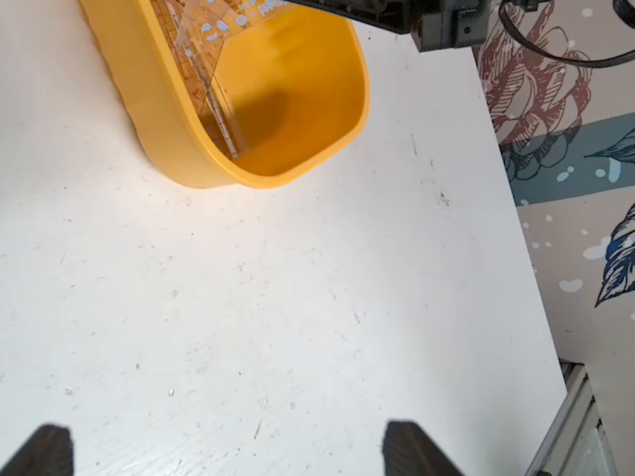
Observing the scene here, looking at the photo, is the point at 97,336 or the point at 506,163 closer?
the point at 97,336

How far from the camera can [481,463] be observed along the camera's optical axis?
506 mm

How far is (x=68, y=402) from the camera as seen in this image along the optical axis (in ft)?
0.70

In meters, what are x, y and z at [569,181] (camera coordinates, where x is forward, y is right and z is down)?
(0.719, 0.333, -0.078)

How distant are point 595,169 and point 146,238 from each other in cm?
64.0

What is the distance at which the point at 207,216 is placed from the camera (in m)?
0.29

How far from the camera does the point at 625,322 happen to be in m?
0.73

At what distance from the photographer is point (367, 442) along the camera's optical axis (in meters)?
0.38

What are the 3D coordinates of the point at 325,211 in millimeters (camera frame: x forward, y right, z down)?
(378, 3, -21)

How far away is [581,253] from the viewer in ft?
2.42

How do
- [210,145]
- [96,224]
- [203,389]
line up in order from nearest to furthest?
1. [210,145]
2. [96,224]
3. [203,389]

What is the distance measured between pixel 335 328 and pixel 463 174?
0.945ft

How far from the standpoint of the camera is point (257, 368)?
12.03 inches

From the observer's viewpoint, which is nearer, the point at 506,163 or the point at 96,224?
the point at 96,224

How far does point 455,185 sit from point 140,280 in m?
0.40

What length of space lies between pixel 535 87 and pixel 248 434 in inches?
24.17

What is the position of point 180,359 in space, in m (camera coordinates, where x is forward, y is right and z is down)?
(0.263, -0.078, 0.062)

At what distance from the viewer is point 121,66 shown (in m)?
0.23

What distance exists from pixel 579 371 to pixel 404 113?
1.574 ft

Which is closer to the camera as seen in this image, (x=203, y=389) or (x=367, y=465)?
(x=203, y=389)

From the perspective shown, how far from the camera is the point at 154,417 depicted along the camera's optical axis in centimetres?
24.7

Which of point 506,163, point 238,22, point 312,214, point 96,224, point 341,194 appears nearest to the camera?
point 96,224

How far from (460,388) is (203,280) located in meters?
0.31
